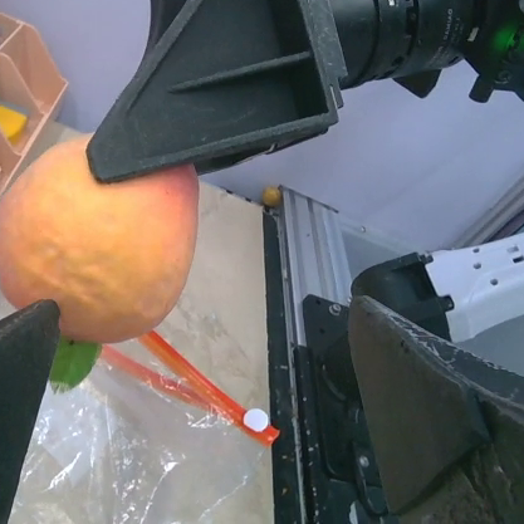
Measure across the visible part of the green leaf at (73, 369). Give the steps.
Physical size ≈ 1.7 cm
Edge pixels: (68, 389), (81, 342)
Size in the image = √((81 − 68)² + (389 − 342)²) = 49 px
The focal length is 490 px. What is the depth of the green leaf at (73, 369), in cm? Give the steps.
Distance from the camera = focal length × physical size ÷ size in the image = 490 × 1.7 ÷ 49 = 17.0 cm
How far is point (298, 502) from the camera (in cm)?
38.7
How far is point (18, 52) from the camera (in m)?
0.524
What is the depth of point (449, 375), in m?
0.086
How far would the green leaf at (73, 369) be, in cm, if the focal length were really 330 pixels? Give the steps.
Distance from the camera = focal length × physical size ÷ size in the image = 330 × 1.7 ÷ 49 = 11.4 cm
